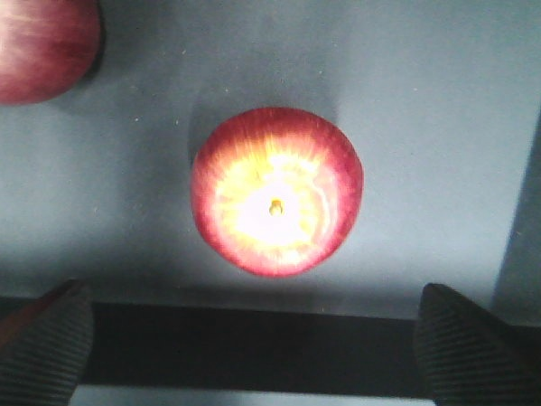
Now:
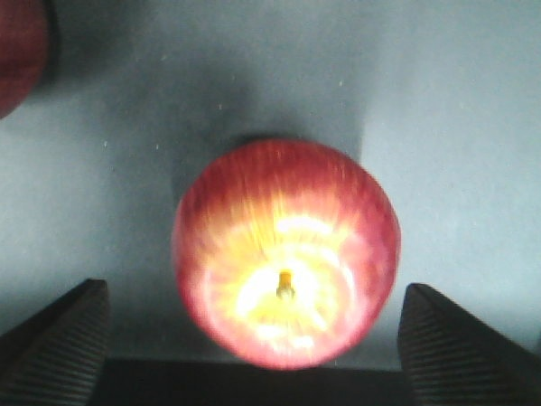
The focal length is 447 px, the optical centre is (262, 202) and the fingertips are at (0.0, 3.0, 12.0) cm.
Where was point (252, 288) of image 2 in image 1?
[251, 207]
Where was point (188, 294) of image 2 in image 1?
[204, 215]
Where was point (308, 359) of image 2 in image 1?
[294, 266]
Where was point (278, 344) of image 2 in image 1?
[271, 254]
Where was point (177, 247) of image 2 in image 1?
[195, 183]
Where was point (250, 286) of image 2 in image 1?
[250, 204]
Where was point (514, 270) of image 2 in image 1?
[469, 227]
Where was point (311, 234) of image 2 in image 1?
[293, 164]
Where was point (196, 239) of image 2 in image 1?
[210, 170]
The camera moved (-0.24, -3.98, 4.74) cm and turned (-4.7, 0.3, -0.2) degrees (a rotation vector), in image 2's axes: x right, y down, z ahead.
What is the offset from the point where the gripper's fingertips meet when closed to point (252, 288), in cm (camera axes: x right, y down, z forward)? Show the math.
Same point in image 1: (251, 207)
Lens distortion: small
With the camera's turn undone = (251, 207) rotated by (4.7, -0.3, 0.2) degrees = (249, 170)
Shift in y = 170 - 288 = -118 px
Pixels from centre = 170 - 202 = -32 px
Depth = (focal length · move down - pixels from centre · move ahead) / shift = (447 · (-3.98) - (-32) · 4.74) / (-118) = (-1779.06 - (-151.68)) / (-118) = -1627.38 / (-118) = 13.8 cm
Right of the camera = (x - centre x) · depth / focal length = (252 - 262) · 13.8 / 447 = -0.3 cm
Down from the camera = (y - centre y) · depth / focal length = (288 - 202) · 13.8 / 447 = 2.7 cm
Offset = (right, down, depth) - fingertips = (-0.3, 2.7, 13.8) - (0.0, 3.0, 12.0) = (-0.3, -0.3, 1.8) cm
Would closing now pinch that exact spot? no
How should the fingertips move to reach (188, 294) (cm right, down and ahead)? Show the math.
Same point in image 1: (204, 215)
Lens distortion: small
With the camera's turn undone = (204, 215) rotated by (4.7, -0.3, 0.2) degrees = (202, 178)
Shift in y = 178 - 294 = -116 px
Pixels from centre = 178 - 202 = -24 px
Depth = (focal length · move down - pixels from centre · move ahead) / shift = (447 · (-3.98) - (-24) · 4.74) / (-116) = (-1779.06 - (-113.76)) / (-116) = -1665.3 / (-116) = 14.4 cm
Right of the camera = (x - centre x) · depth / focal length = (188 - 262) · 14.4 / 447 = -2.4 cm
Down from the camera = (y - centre y) · depth / focal length = (294 - 202) · 14.4 / 447 = 3.0 cm
Offset = (right, down, depth) - fingertips = (-2.4, 3.0, 14.4) - (0.0, 3.0, 12.0) = (-2.4, 0.0, 2.4) cm
Would closing now pinch that exact spot? no
